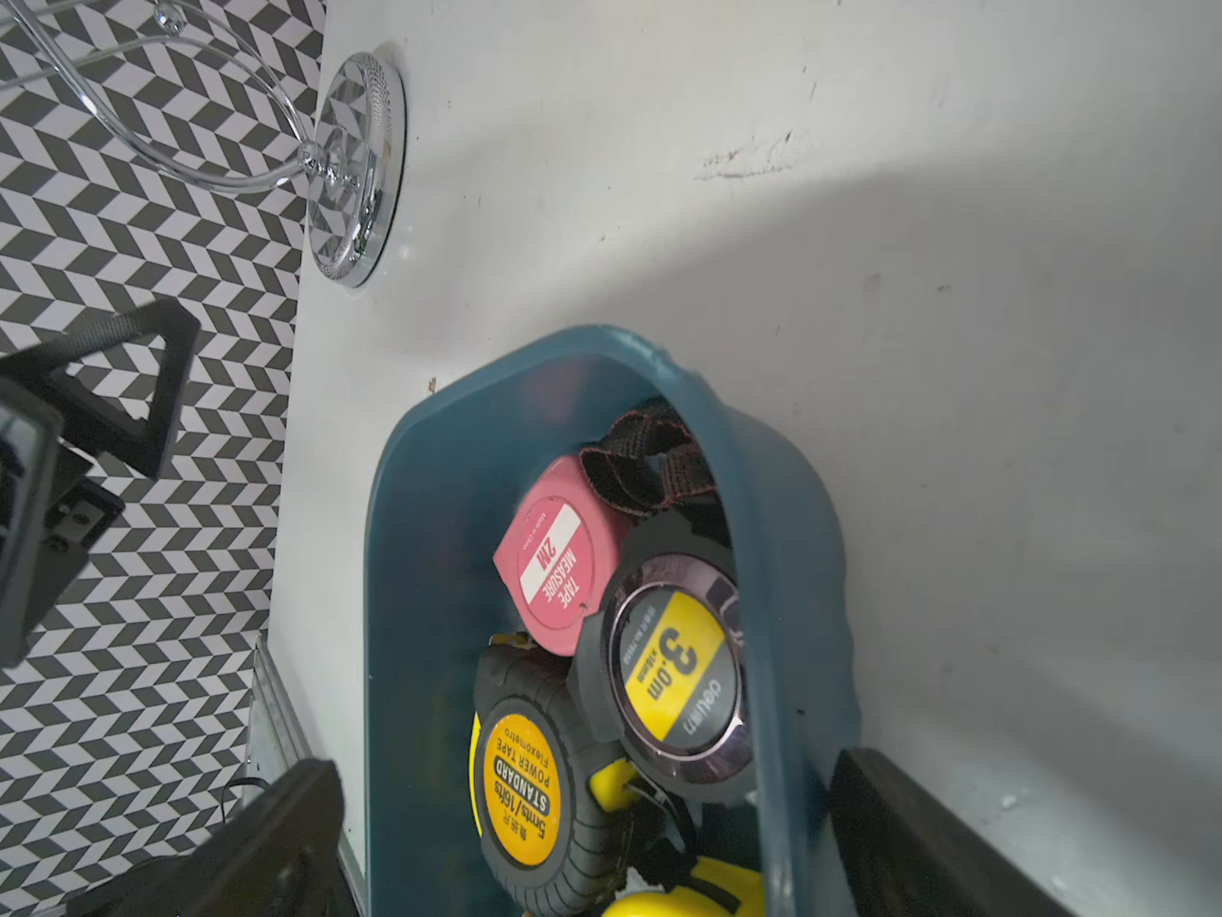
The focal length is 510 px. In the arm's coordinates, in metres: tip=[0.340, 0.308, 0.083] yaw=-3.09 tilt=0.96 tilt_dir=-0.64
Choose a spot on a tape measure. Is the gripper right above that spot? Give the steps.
Tape measure: at (677, 675)
Where the gripper would land: (689, 718)
Offset right in the image ≈ -0.004 m
Offset up in the image ≈ 0.008 m
Image right, in the arm's axes = (cos(yaw), sin(yaw)) = (cos(-3.09), sin(-3.09)) = (-0.999, -0.052)
Image up, in the arm's axes = (-sin(yaw), cos(yaw)) = (0.052, -0.999)
Move = offset right × image right + offset up × image up = -0.004 × (-0.999, -0.052) + 0.008 × (0.052, -0.999) = (0.004, -0.008) m
New position = tip + move = (0.340, 0.308) + (0.004, -0.008) = (0.344, 0.300) m
Distance to move = √(0.004² + (-0.008)²) = 0.009 m
Lined up (within 0.02 m)? 0.009 < 0.02, so yes
